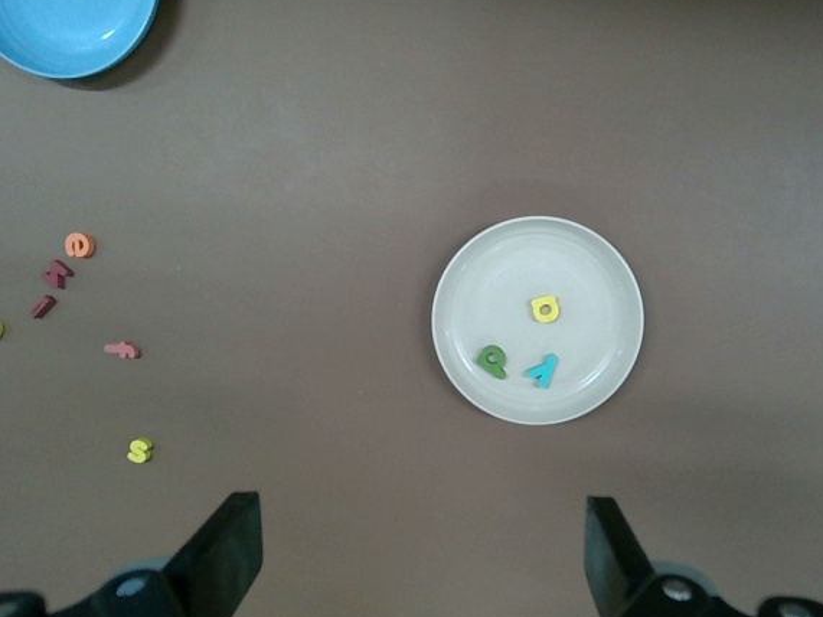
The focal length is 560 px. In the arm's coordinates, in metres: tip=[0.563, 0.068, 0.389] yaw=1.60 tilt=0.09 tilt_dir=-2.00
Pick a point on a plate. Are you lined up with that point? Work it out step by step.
Plate: pixel (571, 342)
Spot straight below the gripper: (482, 335)
Error right in the picture ≈ 0.087 m
Error up in the picture ≈ -0.007 m
Picture right, in the arm's axes = (cos(yaw), sin(yaw)) = (cos(1.60), sin(1.60)) = (-0.029, 1.000)
Picture up, in the arm's axes = (-sin(yaw), cos(yaw)) = (-1.000, -0.029)
Move = error right × picture right + error up × picture up = 0.087 × (-0.029, 1.000) + (-0.007) × (-1.000, -0.029) = (0.004, 0.087) m
New position = tip + move = (0.563, 0.068) + (0.004, 0.087) = (0.567, 0.155) m
Distance to move = √(0.004² + 0.087²) = 0.087 m
Lined up (within 0.02 m)? 0.087 ≥ 0.02, so no
